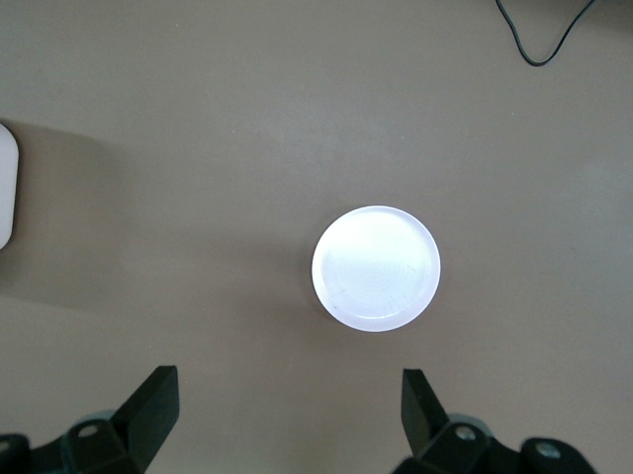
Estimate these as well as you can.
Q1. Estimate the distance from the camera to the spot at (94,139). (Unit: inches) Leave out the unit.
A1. 21.4

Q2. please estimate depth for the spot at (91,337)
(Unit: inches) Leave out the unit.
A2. 22.8

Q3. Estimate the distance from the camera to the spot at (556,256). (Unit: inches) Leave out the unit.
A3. 22.2

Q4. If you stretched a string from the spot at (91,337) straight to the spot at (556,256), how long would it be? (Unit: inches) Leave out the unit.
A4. 28.0

